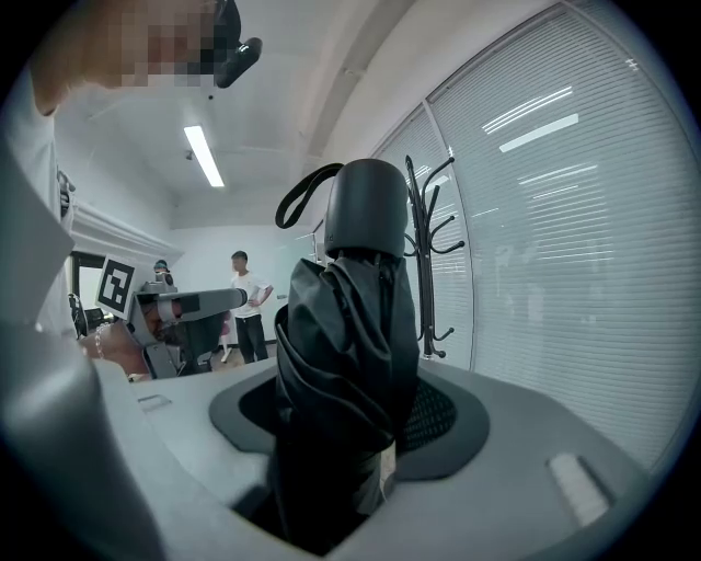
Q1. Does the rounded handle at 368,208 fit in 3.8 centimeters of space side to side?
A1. no

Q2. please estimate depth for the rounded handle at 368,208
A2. about 3.5 inches

